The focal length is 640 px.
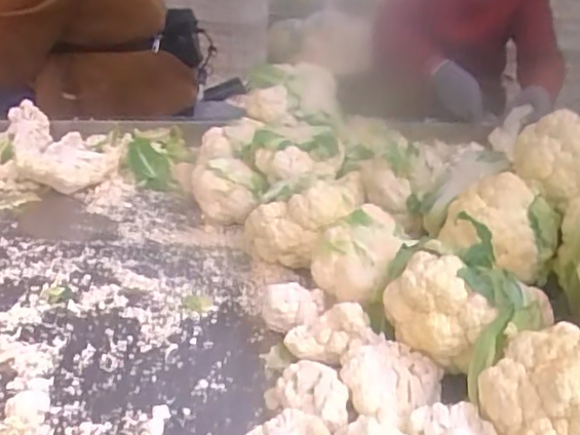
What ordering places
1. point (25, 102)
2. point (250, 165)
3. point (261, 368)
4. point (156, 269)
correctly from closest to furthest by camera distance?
point (261, 368) → point (156, 269) → point (250, 165) → point (25, 102)

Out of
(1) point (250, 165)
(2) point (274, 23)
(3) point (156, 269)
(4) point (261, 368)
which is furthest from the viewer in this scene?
(2) point (274, 23)

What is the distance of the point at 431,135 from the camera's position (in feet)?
4.113

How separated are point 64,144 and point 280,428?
31.50 inches

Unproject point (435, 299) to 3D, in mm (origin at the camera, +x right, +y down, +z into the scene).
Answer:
(138, 77, 600)

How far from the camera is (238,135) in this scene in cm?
109.4

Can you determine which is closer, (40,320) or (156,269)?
(40,320)

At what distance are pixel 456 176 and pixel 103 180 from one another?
61.0 cm

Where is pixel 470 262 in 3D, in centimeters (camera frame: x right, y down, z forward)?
(17.5, 4.3, 61.3)

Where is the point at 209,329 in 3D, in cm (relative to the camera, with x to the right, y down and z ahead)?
(-9.3, 13.1, 74.4)

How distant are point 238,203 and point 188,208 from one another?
0.129 meters

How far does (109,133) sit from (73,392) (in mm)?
700

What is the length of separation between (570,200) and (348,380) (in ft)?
1.227

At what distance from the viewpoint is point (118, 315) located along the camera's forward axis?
0.762m

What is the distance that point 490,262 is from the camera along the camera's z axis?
0.611m

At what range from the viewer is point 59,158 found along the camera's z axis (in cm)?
112.6

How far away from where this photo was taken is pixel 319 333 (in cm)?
67.5

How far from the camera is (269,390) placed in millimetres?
638

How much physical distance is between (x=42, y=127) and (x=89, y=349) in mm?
665

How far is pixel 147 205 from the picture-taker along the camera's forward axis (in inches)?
42.70

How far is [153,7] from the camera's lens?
1463 mm

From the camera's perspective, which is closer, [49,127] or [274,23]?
[49,127]

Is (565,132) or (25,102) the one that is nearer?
(565,132)
